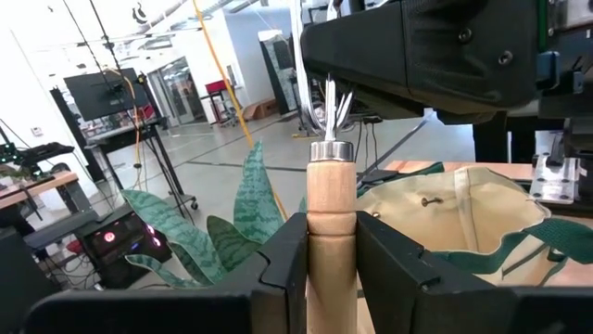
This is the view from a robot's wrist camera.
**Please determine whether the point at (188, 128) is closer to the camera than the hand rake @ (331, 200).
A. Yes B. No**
B

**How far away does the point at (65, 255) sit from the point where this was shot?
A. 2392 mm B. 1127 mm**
A

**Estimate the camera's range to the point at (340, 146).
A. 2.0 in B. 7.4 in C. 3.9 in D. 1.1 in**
C

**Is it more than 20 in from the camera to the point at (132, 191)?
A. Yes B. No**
B

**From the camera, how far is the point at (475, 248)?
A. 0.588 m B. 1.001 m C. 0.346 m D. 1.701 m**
C

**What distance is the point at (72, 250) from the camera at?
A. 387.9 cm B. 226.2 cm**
B

